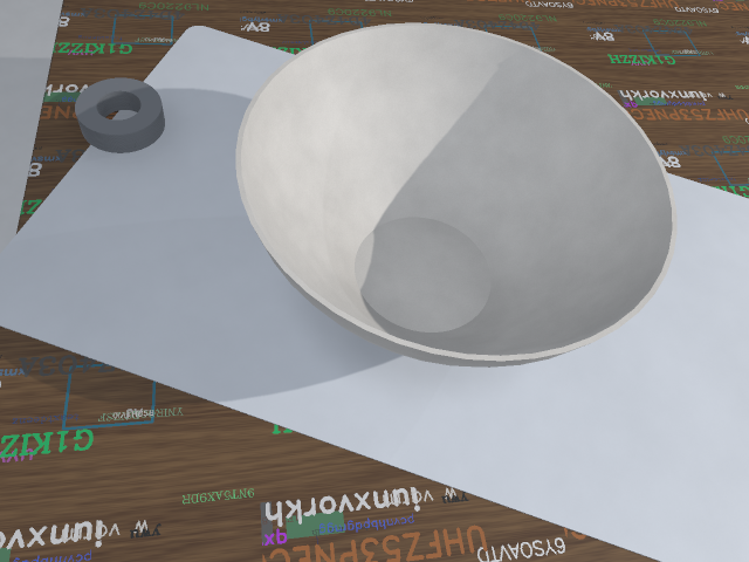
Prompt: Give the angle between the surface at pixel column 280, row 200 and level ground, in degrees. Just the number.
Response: 58

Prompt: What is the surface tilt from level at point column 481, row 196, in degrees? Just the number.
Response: 50

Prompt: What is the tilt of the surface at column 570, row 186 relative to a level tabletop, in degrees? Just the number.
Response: 56

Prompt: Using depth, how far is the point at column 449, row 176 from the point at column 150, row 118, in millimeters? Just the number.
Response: 229

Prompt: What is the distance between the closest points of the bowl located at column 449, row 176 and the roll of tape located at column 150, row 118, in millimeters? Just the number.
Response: 135

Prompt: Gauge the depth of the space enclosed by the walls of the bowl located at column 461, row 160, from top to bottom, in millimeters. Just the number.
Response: 112

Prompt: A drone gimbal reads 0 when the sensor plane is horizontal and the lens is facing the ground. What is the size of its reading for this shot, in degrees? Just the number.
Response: 34

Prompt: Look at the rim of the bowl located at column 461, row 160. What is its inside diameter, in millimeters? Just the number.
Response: 245

